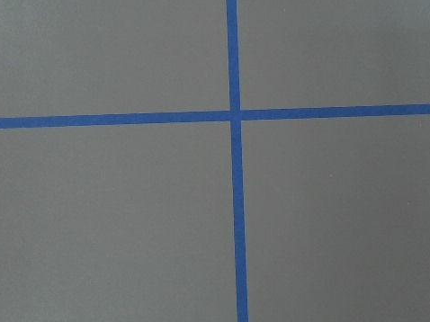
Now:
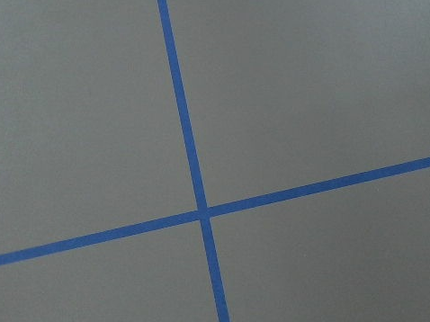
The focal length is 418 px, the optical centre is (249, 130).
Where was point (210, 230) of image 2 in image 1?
[239, 133]
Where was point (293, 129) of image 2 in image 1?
[345, 46]
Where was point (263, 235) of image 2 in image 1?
[292, 148]
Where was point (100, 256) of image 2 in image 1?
[123, 138]
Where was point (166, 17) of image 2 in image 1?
out of view
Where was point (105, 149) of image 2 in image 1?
[143, 29]
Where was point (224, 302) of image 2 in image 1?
[241, 206]
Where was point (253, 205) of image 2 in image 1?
[287, 116]
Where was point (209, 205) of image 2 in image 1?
[242, 108]
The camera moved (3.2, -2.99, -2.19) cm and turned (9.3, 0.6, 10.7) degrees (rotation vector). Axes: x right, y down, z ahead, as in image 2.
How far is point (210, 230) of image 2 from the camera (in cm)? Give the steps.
In image 1: (239, 133)
Lens distortion: small
With the camera's turn undone = (239, 133) rotated by (-9.3, -0.6, -10.7) degrees = (242, 203)
Shift in x = 242 - 210 = 32 px
Pixels from centre = 242 - 249 = -7 px
Depth = (focal length * move right - pixels from centre * move ahead) / shift = (418 * 3.2 - (-7) * (-2.19)) / 32 = (1337.6 - 15.33) / 32 = 1322.27 / 32 = 41.3 cm
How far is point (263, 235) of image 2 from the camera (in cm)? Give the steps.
In image 1: (292, 148)
Lens distortion: small
With the camera's turn undone = (292, 148) rotated by (-9.3, -0.6, -10.7) degrees = (297, 208)
Shift in x = 297 - 263 = 34 px
Pixels from centre = 297 - 249 = 48 px
Depth = (focal length * move right - pixels from centre * move ahead) / shift = (418 * 3.2 - 48 * (-2.19)) / 34 = (1337.6 - (-105.12)) / 34 = 1442.72 / 34 = 42.4 cm
